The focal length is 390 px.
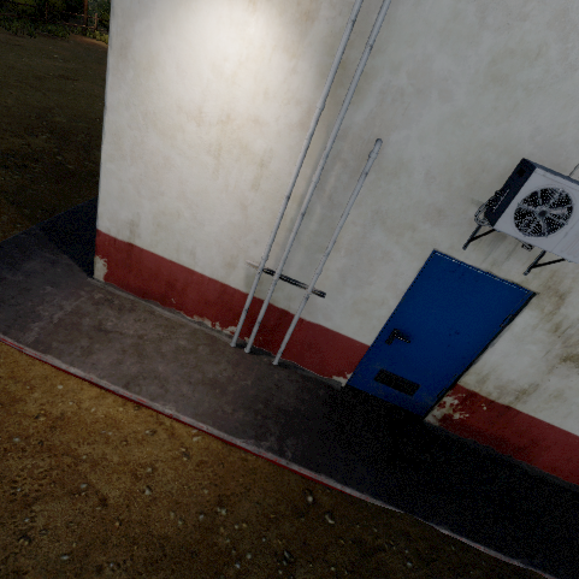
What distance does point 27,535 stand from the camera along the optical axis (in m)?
2.72

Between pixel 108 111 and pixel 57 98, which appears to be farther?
pixel 57 98

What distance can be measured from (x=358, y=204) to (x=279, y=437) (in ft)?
8.49

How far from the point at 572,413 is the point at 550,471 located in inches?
41.9

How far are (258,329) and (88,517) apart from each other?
8.33 ft

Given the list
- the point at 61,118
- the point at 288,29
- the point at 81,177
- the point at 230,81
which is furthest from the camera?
the point at 61,118

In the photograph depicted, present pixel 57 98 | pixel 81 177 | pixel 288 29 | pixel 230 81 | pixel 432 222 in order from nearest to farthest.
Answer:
pixel 288 29, pixel 230 81, pixel 432 222, pixel 81 177, pixel 57 98

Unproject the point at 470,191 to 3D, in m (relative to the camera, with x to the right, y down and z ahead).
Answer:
(1.65, -0.89, 3.60)

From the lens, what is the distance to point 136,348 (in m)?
4.41

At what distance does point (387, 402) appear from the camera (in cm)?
515

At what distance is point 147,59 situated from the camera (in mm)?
3607

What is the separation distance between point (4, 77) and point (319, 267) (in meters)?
10.9

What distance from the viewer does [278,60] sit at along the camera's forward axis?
3.39 metres

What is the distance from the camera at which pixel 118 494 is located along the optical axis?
3.18m

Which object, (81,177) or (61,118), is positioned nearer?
(81,177)

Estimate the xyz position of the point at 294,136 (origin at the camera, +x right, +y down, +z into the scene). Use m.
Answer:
(0.04, -1.44, 3.68)

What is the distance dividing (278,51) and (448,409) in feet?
14.6

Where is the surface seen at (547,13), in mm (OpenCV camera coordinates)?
(1873, -2003, 2901)

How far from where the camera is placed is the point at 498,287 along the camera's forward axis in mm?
4059

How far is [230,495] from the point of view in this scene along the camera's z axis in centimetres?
353

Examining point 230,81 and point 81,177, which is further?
point 81,177

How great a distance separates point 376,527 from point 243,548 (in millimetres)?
1340

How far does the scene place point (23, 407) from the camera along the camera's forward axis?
11.4ft
